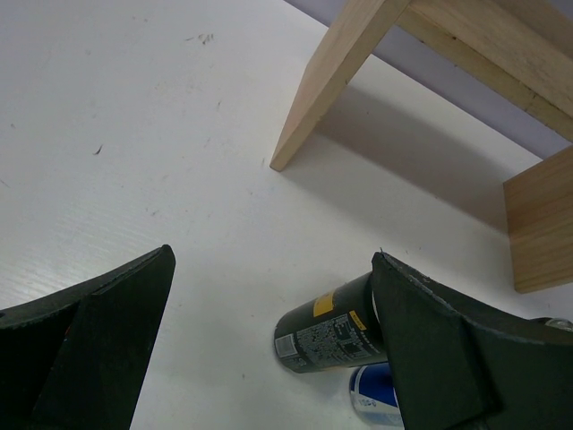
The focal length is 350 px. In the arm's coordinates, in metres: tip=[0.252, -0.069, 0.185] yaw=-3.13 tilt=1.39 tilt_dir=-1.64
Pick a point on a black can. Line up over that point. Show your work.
Black can: at (333, 331)
Spot straight below the gripper: (188, 329)
Offset right in the picture: about 0.077 m
Offset up in the picture: about -0.012 m
Picture right, in the arm's axes = (cos(yaw), sin(yaw)) = (cos(-3.13), sin(-3.13)) = (-1.000, -0.012)
Picture up, in the arm's axes = (-sin(yaw), cos(yaw)) = (0.012, -1.000)
Move = offset right * picture right + offset up * picture up = 0.077 * (-1.000, -0.012) + (-0.012) * (0.012, -1.000) = (-0.077, 0.011) m
Target = tip + move = (0.252, -0.069) + (-0.077, 0.011) = (0.175, -0.058) m
Distance to move = sqrt((-0.077)^2 + 0.011^2) = 0.078 m
Lined up to begin with (within 0.02 m)? 0.078 >= 0.02, so no
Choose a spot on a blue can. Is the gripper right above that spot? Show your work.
Blue can: at (372, 393)
Spot straight below the gripper: (188, 329)
Offset right in the picture: about 0.152 m
Offset up in the picture: about -0.046 m
Picture right, in the arm's axes = (cos(yaw), sin(yaw)) = (cos(-3.13), sin(-3.13)) = (-1.000, -0.012)
Picture up, in the arm's axes = (-sin(yaw), cos(yaw)) = (0.012, -1.000)
Move = offset right * picture right + offset up * picture up = 0.152 * (-1.000, -0.012) + (-0.046) * (0.012, -1.000) = (-0.153, 0.044) m
Target = tip + move = (0.252, -0.069) + (-0.153, 0.044) = (0.099, -0.025) m
Distance to move = sqrt((-0.153)^2 + 0.044^2) = 0.159 m
Lined up (within 0.02 m)? 0.159 >= 0.02, so no
